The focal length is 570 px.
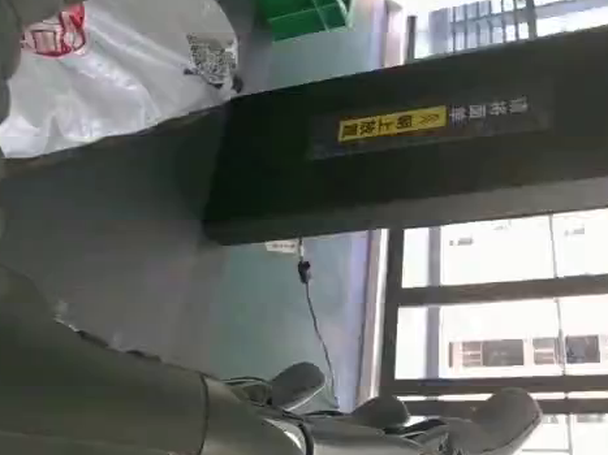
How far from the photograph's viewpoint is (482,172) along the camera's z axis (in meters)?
0.40

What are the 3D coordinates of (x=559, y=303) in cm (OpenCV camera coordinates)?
(145.0, 43.0, 301.3)

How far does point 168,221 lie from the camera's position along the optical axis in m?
0.45

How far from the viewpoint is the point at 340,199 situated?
44.3 centimetres

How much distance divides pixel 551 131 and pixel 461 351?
9.813 feet

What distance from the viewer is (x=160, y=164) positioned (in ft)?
1.48

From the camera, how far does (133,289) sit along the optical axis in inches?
16.09

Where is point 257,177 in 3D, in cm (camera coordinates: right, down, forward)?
(-3.7, -4.2, 49.5)

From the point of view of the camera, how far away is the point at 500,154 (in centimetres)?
39.7

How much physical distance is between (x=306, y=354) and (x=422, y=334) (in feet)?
9.06

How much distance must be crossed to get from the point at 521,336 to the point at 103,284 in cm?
304.1

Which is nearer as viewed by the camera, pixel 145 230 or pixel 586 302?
pixel 145 230

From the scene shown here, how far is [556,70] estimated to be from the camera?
0.41 m

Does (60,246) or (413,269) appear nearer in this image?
(60,246)

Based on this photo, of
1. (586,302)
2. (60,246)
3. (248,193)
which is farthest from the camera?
(586,302)

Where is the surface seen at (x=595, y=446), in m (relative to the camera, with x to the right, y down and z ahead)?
(1.445, 1.090, 2.552)

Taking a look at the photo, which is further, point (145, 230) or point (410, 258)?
point (410, 258)

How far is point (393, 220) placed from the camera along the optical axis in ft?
1.43

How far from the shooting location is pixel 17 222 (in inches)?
12.86

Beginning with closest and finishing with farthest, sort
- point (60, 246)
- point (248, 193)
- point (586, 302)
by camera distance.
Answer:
1. point (60, 246)
2. point (248, 193)
3. point (586, 302)

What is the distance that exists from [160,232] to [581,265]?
3.15 meters

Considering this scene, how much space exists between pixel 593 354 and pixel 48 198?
3.04 metres

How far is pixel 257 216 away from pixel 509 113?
21.6 cm
